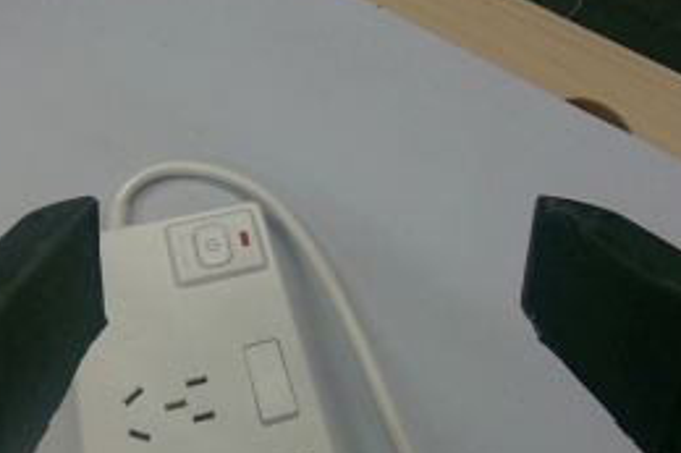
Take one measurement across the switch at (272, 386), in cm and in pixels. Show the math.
Physical size: about 2.8 cm
Endpoints: (262, 345), (281, 421)
Apparent size = sqrt((281 - 262)^2 + (421 - 345)^2) = 78 px
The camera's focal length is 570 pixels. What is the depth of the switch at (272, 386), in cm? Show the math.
Depth = focal length * physical size / apparent size = 570 * 2.8 / 78 = 20.5 cm
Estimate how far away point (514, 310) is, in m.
0.254
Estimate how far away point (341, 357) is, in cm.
24.0
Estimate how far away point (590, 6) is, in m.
1.251
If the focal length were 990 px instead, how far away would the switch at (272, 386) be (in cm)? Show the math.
Depth = focal length * physical size / apparent size = 990 * 2.8 / 78 = 35.5 cm
